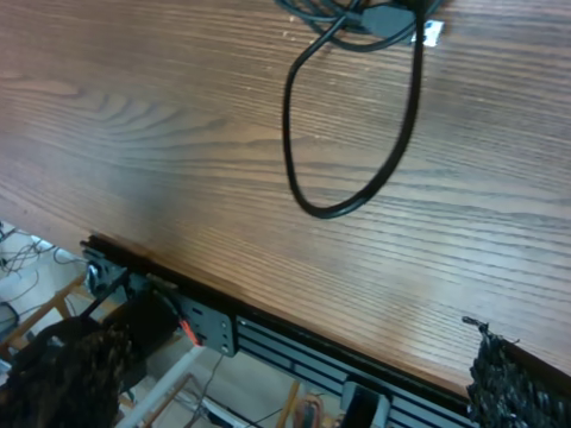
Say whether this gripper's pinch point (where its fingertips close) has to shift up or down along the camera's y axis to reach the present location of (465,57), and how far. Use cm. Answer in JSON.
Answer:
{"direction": "up", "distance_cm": 12.2}

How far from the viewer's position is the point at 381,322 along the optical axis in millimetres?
339

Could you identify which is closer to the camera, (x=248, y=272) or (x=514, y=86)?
(x=514, y=86)

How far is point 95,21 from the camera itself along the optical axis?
0.343 metres

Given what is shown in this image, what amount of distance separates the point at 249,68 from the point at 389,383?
29.4cm

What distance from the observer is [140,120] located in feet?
1.228

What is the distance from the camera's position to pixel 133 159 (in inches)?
16.06

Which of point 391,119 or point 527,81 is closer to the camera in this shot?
point 527,81

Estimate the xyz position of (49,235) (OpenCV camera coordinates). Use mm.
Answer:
(-361, 34, 605)

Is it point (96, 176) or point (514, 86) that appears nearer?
point (514, 86)

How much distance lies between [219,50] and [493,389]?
28.1cm

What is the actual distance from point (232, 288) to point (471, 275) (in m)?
0.251

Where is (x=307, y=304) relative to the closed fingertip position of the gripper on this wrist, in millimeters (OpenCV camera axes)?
(18, 55, 283)

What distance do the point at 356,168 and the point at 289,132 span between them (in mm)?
58

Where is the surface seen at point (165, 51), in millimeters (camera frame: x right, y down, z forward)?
(-97, -133, 319)

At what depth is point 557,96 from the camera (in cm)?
19.7

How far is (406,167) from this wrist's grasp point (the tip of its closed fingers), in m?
0.194

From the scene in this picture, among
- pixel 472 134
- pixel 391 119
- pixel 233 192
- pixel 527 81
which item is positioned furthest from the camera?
pixel 233 192

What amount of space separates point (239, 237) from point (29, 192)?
378 mm

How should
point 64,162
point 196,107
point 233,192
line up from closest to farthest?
point 196,107, point 233,192, point 64,162

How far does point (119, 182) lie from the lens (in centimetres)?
44.1

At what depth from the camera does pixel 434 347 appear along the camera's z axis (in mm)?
321

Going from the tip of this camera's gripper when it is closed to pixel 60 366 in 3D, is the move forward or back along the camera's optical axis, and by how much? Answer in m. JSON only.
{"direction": "back", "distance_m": 0.021}

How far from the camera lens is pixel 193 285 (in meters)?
0.447

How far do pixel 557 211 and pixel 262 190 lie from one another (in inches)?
8.52

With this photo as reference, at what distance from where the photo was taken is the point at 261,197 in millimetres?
341

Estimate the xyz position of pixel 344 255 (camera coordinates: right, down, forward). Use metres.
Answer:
(0.050, 0.035, 0.323)
